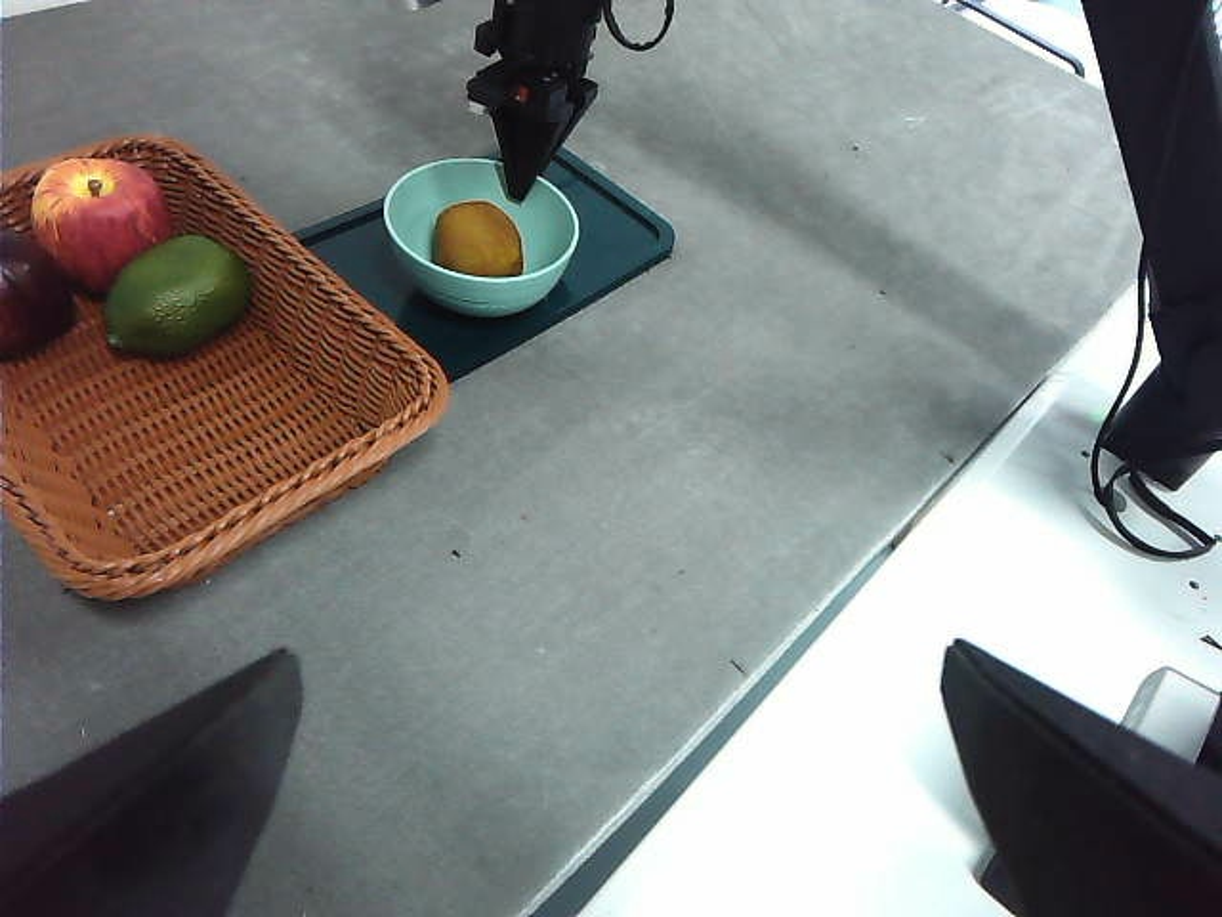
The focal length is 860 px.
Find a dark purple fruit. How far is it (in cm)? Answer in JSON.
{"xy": [25, 298], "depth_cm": 45.3}
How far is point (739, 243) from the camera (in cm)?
67.4
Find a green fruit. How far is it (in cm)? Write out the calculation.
Position in the image: (176, 295)
Opposite edges: (149, 247), (198, 346)
Apparent size = √((198 - 149)² + (346 - 247)²) = 110 px
Physical size ≈ 5.8 cm
Depth = focal length · physical size / apparent size = 860 · 5.8 / 110 = 45.3 cm
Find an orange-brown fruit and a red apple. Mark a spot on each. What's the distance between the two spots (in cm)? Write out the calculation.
Orange-brown fruit: at (476, 239), depth ≈ 54.7 cm
Red apple: at (96, 199), depth ≈ 46.9 cm
Difference in the image plane ≈ 19.1 cm
Depth difference = 54.7 - 46.9 = 7.8 cm
Total distance = √(difference in the image plane² + depth difference²) = √(19.1² + 7.8²) = 20.6 cm
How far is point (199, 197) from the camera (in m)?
0.525
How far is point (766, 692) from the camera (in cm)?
44.1
